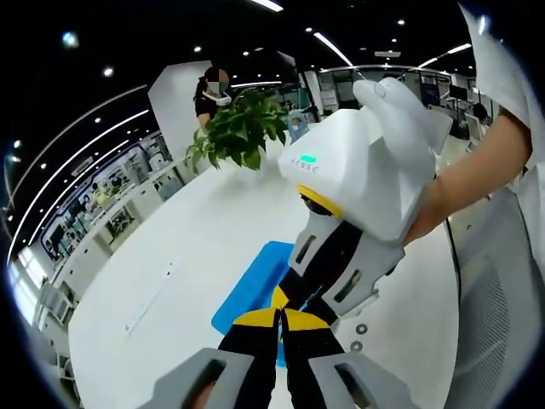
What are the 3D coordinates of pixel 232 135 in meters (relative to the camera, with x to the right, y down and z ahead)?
(-0.153, -0.261, 0.497)

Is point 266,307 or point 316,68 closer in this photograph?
point 266,307

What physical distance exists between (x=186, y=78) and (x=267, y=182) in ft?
9.17

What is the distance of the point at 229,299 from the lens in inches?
8.72

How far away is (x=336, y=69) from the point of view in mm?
3795

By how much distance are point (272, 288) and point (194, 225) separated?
37.8 cm

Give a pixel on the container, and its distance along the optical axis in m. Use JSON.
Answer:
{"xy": [251, 290], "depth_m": 0.251}

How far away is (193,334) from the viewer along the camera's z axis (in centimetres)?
23.5

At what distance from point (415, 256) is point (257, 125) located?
54.1 cm

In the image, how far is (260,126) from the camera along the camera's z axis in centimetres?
51.2

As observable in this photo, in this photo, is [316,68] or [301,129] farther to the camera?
[316,68]

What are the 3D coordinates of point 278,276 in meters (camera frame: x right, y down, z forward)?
(-0.006, 0.097, 0.294)

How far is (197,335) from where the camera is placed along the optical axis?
0.23 m

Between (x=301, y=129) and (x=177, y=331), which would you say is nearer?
(x=177, y=331)

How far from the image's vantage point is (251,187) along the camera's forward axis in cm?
62.4

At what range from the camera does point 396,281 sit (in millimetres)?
223

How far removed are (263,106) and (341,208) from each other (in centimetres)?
57.9

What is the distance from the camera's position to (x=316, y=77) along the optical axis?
160.16 inches
